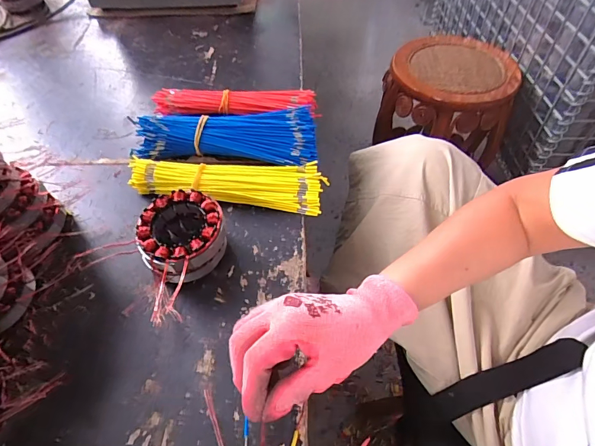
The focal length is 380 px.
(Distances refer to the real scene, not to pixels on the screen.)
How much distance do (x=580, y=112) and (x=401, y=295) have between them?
0.782 meters

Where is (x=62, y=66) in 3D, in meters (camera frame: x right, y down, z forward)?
(-0.423, -0.282, 0.680)

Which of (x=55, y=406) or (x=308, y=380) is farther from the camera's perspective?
(x=55, y=406)

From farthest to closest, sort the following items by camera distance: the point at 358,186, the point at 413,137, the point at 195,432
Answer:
1. the point at 358,186
2. the point at 413,137
3. the point at 195,432

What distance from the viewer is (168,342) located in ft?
1.226

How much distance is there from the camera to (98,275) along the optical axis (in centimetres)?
41.8

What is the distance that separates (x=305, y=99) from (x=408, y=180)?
0.197 meters

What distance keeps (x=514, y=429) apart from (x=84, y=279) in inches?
18.49

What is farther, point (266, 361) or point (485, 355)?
point (485, 355)

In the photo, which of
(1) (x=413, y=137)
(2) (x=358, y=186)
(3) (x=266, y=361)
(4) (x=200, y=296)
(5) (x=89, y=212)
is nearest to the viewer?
(3) (x=266, y=361)

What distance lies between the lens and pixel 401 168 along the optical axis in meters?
0.535

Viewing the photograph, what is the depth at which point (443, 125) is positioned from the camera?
0.952 meters

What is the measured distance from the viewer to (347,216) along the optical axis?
0.641m

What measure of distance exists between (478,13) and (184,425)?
1339 mm

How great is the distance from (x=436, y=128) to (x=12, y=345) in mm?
945

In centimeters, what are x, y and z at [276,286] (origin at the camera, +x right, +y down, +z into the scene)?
(-2.3, 6.8, 40.2)

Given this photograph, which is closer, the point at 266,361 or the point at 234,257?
the point at 266,361

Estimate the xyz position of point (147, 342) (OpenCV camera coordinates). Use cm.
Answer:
(-14.9, 11.9, 37.5)

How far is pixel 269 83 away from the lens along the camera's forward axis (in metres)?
0.645

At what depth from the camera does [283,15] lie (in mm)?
762

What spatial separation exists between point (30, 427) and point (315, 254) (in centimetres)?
80.2

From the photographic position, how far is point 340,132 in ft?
4.532

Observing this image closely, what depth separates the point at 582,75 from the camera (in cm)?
76.4
